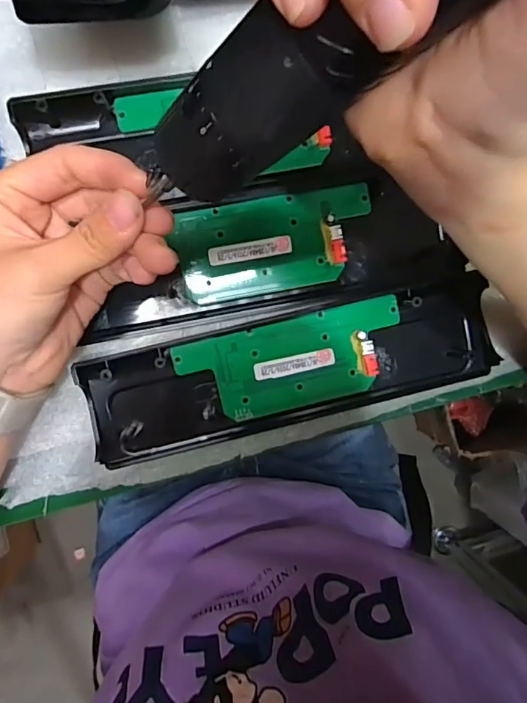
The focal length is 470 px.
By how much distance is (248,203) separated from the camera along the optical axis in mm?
276

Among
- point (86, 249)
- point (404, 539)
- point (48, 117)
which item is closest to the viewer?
point (86, 249)

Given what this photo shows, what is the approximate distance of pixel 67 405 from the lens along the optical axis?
27.9 cm

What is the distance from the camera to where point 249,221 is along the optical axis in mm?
276

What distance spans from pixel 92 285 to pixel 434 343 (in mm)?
209

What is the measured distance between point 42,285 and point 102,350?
0.312ft

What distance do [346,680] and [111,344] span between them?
21.8cm

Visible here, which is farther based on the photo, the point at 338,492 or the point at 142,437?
the point at 338,492

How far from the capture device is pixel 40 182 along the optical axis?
20.0 cm

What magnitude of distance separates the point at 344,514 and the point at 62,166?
345 millimetres

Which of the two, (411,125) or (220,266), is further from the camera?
(220,266)

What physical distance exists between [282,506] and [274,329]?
0.644 feet

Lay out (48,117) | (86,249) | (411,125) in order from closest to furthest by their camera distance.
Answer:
(411,125) → (86,249) → (48,117)

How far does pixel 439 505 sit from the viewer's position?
1.16 metres

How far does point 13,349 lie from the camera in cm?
20.0

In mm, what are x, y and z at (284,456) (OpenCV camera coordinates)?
(21, 103, 461)

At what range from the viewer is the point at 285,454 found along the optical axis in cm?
46.2

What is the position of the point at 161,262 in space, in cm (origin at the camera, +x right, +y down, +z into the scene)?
(-4.2, -3.6, 19.1)

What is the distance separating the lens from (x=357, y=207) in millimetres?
279

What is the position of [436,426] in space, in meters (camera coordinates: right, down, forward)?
(0.369, 0.160, 0.998)

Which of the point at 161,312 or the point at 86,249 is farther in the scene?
the point at 161,312

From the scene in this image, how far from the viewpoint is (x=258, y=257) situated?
278mm

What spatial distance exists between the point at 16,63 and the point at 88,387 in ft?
0.62
